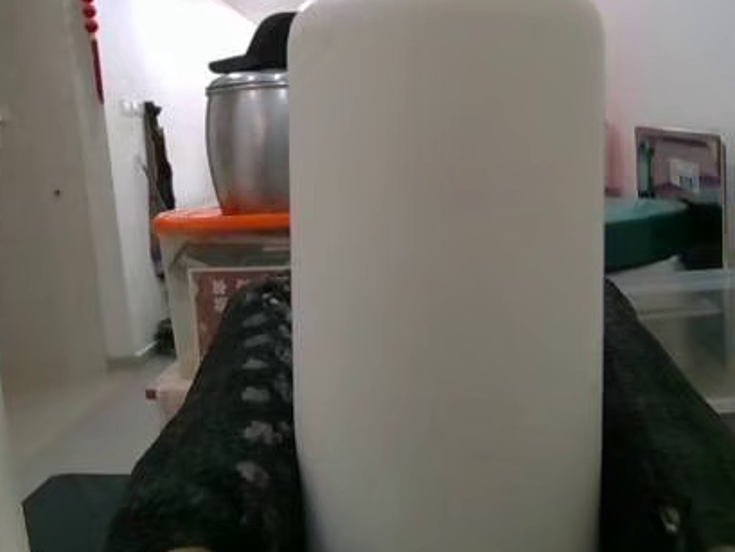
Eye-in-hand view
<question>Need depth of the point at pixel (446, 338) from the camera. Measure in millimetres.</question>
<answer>59 mm</answer>
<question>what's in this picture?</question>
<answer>a big plain white rounded object fills the middle of the view, with dark fuzzy material on both sides and a cluttered room with storage tubs behind it.</answer>
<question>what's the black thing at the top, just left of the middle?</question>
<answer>it looks like a black cap.</answer>
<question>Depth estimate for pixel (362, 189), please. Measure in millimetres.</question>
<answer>60 mm</answer>
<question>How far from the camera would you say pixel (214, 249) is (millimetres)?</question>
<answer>1146 mm</answer>
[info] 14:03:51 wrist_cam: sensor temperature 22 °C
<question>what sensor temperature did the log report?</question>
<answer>22 °c</answer>
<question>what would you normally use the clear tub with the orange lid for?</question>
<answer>storing things</answer>
